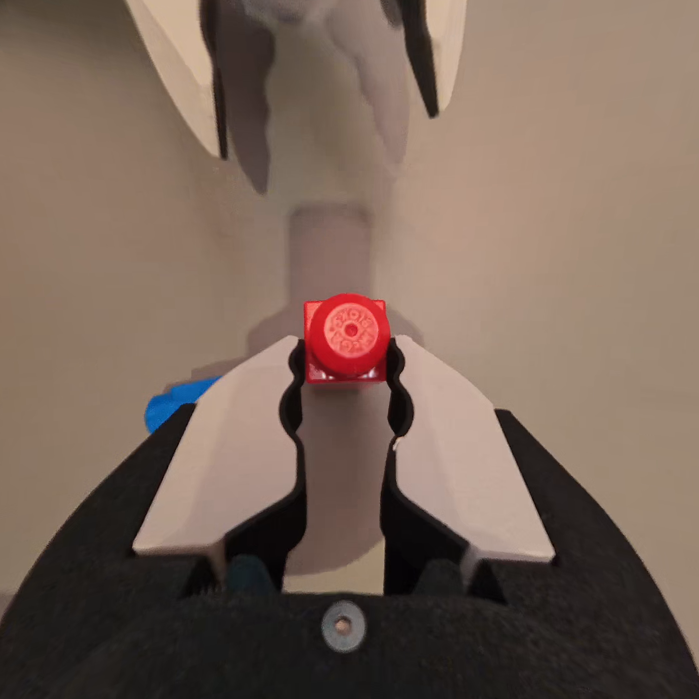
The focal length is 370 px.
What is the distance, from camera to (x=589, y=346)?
216 millimetres

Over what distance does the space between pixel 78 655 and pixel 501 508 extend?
2.68 inches

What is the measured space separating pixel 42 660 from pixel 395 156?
239 millimetres

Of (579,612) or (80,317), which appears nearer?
(579,612)

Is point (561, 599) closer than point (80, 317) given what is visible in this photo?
Yes

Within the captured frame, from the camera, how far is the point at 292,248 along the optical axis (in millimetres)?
219

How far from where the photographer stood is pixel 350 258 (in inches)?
8.62

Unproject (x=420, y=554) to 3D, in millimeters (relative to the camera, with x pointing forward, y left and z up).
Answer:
(69, -13, -39)

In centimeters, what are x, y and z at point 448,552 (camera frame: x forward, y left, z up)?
(6.3, -1.7, -3.5)

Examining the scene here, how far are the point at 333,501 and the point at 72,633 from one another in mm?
177

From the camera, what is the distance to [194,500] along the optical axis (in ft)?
0.223

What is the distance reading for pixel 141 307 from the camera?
22.0cm

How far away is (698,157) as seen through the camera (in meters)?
0.216

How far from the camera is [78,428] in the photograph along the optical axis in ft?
0.718

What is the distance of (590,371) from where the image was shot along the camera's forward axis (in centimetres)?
21.5

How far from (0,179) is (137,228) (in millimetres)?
85

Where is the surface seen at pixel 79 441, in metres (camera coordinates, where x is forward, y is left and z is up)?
(0.218, 0.161, -0.055)

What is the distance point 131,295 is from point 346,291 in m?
0.126

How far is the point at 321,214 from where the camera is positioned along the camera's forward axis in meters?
0.220

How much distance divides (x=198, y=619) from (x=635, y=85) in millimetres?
307
